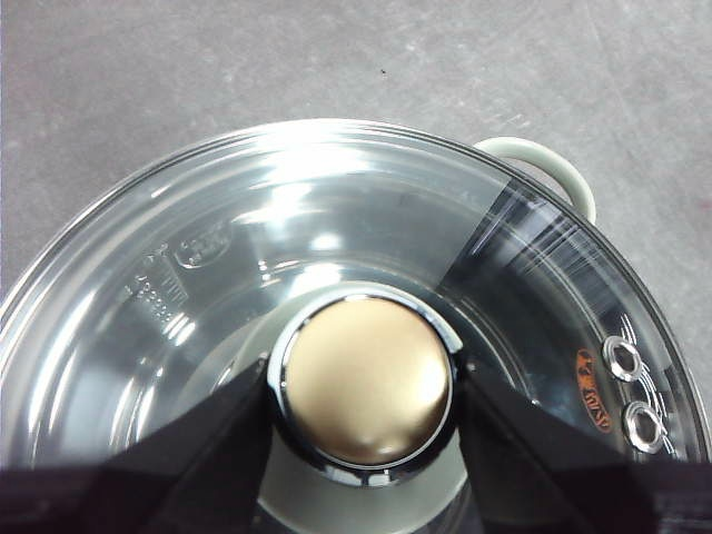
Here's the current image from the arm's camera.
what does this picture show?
A close view from above of a pot with a clear glass lid and a gold-topped knob, on a grey surface, with dark gripper fingers at the bottom.

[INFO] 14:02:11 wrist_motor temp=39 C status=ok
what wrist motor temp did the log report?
39 C

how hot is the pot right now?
can't tell from a photo

Find which of the point at (253,294) and the point at (296,325) lies farther from the camera.
the point at (253,294)

the depth at the lid seen at (223,256)?
20.2 cm

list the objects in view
pot, glass lid with knob, gripper fingers, grey surface

